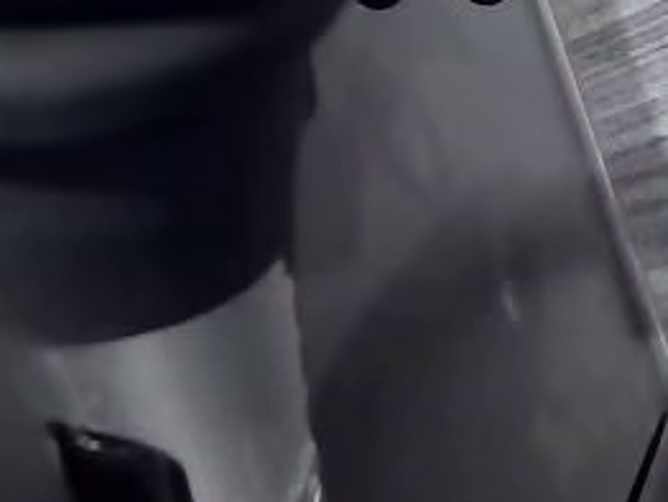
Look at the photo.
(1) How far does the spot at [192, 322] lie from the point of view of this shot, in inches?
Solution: around 2.4 in
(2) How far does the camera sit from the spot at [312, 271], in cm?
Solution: around 15.1 cm
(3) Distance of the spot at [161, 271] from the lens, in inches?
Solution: around 2.3 in
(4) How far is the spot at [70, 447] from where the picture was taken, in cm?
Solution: around 6.8 cm
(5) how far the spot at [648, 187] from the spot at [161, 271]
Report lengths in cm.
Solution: around 56.1 cm
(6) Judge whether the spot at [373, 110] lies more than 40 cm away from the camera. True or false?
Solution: false
